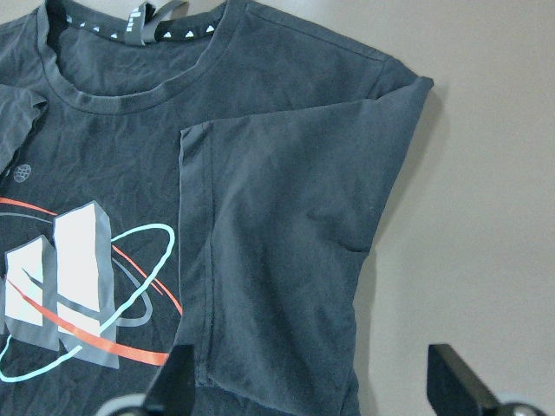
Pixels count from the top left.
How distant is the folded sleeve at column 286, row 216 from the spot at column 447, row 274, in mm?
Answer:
Best guess: 100 mm.
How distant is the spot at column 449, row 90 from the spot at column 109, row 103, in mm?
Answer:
Best guess: 248 mm.
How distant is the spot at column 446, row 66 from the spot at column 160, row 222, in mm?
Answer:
Best guess: 217 mm.
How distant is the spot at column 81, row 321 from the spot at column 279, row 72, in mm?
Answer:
Best guess: 218 mm.
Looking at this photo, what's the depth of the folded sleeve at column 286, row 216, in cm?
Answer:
Approximately 24.9 cm.
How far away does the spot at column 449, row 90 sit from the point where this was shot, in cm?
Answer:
It's 25.8 cm away.
